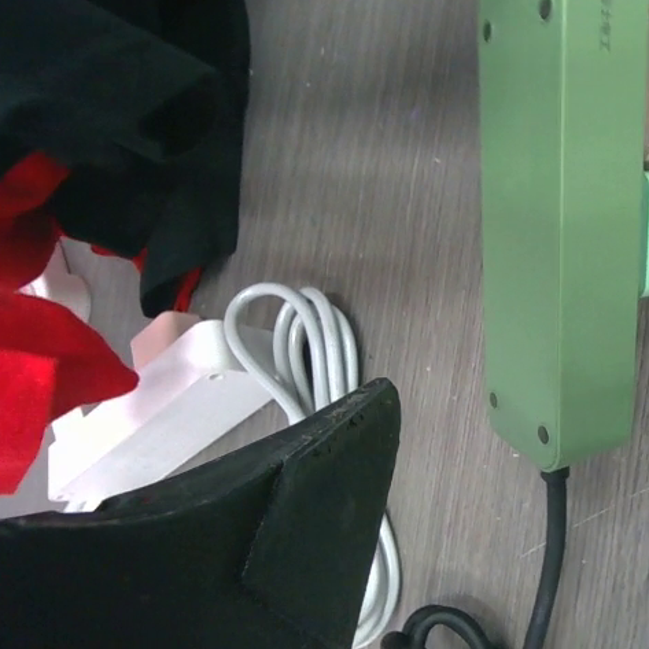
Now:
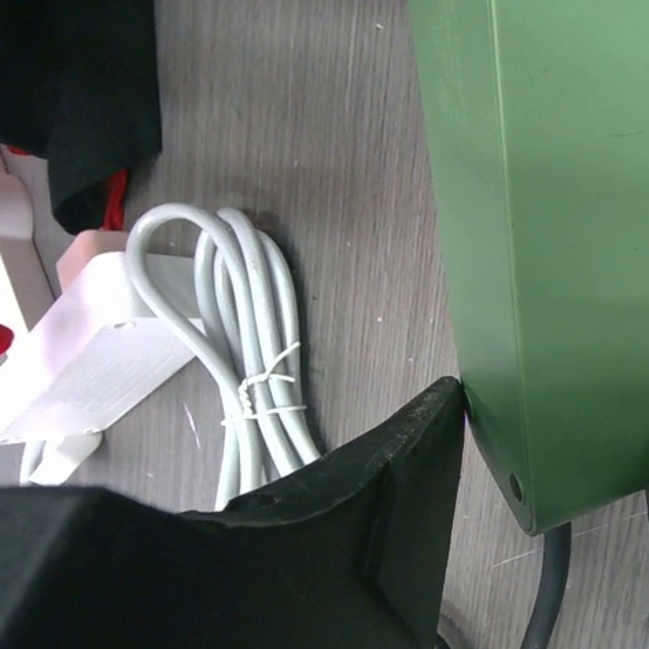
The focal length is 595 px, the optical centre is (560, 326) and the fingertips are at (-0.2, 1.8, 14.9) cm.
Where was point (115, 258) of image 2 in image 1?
[211, 325]
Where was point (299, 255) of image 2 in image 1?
[360, 325]
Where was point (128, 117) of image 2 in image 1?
[216, 223]
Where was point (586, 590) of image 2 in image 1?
[598, 561]
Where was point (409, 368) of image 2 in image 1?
[452, 404]
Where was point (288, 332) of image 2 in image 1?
[350, 381]
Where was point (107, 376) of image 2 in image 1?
[178, 429]
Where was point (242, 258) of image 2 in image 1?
[319, 323]
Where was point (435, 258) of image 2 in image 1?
[478, 319]
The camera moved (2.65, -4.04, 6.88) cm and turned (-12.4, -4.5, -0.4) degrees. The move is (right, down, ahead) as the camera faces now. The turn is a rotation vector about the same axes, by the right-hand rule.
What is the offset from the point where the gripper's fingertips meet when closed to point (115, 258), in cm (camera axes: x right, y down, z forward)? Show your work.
Match in image 1: (211, 325)
Lens distortion: small
Corrected for the turn = (211, 325) rotated by (12.4, 4.5, 0.4) degrees = (264, 195)
Parallax in x = 264 - 115 = 149 px
Pixels from centre = 264 - 560 = -296 px
Depth = (focal length * move right - pixels from centre * move ahead) / parallax = (595 * 2.65 - (-296) * 6.88) / 149 = (1576.75 - (-2036.48)) / 149 = 3613.23 / 149 = 24.2 cm
Right of the camera: about -18.3 cm
Down from the camera: about -2.8 cm
From the fingertips = (right, down, depth) - fingertips = (-18.3, -2.8, 24.2) - (-0.2, 1.8, 14.9) = (-18.1, -4.6, 9.3) cm
Is that point where the fingertips would close? no
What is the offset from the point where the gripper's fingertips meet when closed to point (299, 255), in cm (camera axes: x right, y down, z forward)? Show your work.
Match in image 1: (360, 325)
Lens distortion: small
Corrected for the turn = (360, 325) rotated by (12.4, 4.5, 0.4) degrees = (407, 194)
Parallax in x = 407 - 299 = 108 px
Pixels from centre = 407 - 560 = -153 px
Depth = (focal length * move right - pixels from centre * move ahead) / parallax = (595 * 2.65 - (-153) * 6.88) / 108 = (1576.75 - (-1052.64)) / 108 = 2629.39 / 108 = 24.3 cm
Right of the camera = (x - centre x) * depth / focal length = (299 - 560) * 24.3 / 595 = -10.7 cm
Down from the camera = (y - centre y) * depth / focal length = (255 - 326) * 24.3 / 595 = -2.9 cm
From the fingertips = (right, down, depth) - fingertips = (-10.7, -2.9, 24.3) - (-0.2, 1.8, 14.9) = (-10.5, -4.7, 9.4) cm
Is that point where the fingertips would close? no
